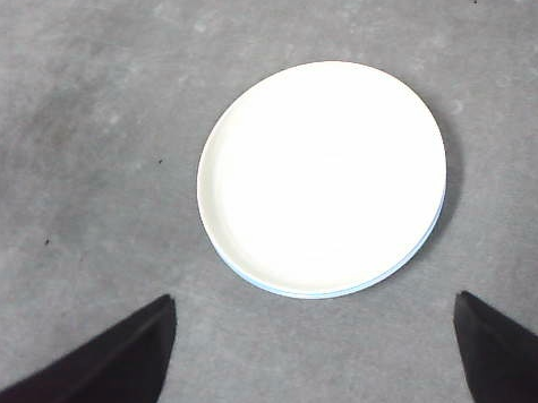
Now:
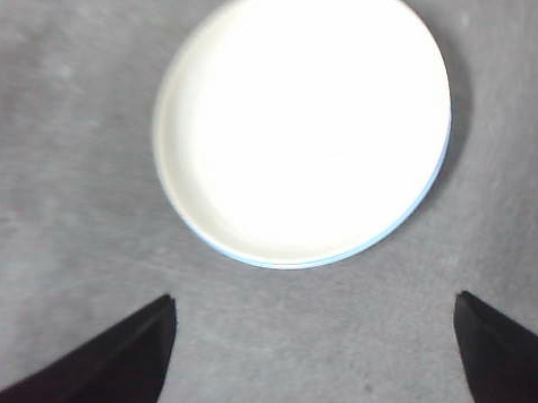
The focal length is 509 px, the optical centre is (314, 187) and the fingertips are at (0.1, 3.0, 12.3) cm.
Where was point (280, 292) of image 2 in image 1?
[293, 321]
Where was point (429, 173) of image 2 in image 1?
[428, 224]
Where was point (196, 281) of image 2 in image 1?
[219, 307]
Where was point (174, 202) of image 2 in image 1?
[207, 231]
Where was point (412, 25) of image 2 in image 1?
[415, 106]
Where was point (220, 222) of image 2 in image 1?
[245, 256]
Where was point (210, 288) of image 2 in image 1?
[231, 313]
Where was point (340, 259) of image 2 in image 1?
[347, 294]
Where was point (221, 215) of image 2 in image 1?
[247, 251]
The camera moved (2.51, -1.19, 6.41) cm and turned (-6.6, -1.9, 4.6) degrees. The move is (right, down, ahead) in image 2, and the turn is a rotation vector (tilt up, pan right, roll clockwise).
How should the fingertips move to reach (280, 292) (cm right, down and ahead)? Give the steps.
Same point in image 1: (293, 321)
Lens distortion: small
With the camera's turn undone = (293, 321) rotated by (6.6, 1.9, -4.6) degrees = (318, 260)
Shift in x = 318 − 280 = 38 px
Pixels from centre = 318 − 314 = 4 px
Depth = (focal length × move right − pixels from centre × move ahead) ÷ shift = (509 × 2.51 − 4 × 6.41) ÷ 38 = (1277.59 − 25.64) ÷ 38 = 1251.95 ÷ 38 = 32.9 cm
Right of the camera = (x − centre x) × depth ÷ focal length = (280 − 314) × 32.9 ÷ 509 = -2.2 cm
Down from the camera = (y − centre y) × depth ÷ focal length = (292 − 187) × 32.9 ÷ 509 = 6.8 cm
Offset = (right, down, depth) − fingertips = (-2.2, 6.8, 32.9) − (0.1, 3.0, 12.3) = (-2.3, 3.8, 20.6) cm
Is that point where the fingertips would close? no
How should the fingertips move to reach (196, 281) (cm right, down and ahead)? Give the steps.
Same point in image 1: (219, 307)
Lens distortion: small
With the camera's turn undone = (219, 307) rotated by (6.6, 1.9, -4.6) degrees = (245, 252)
Shift in x = 245 − 196 = 49 px
Pixels from centre = 245 − 314 = -69 px
Depth = (focal length × move right − pixels from centre × move ahead) ÷ shift = (509 × 2.51 − (-69) × 6.41) ÷ 49 = (1277.59 − (-442.29)) ÷ 49 = 1719.88 ÷ 49 = 35.1 cm
Right of the camera = (x − centre x) × depth ÷ focal length = (196 − 314) × 35.1 ÷ 509 = -8.1 cm
Down from the camera = (y − centre y) × depth ÷ focal length = (281 − 187) × 35.1 ÷ 509 = 6.5 cm
Offset = (right, down, depth) − fingertips = (-8.1, 6.5, 35.1) − (0.1, 3.0, 12.3) = (-8.2, 3.5, 22.8) cm
Is that point where the fingertips would close? no
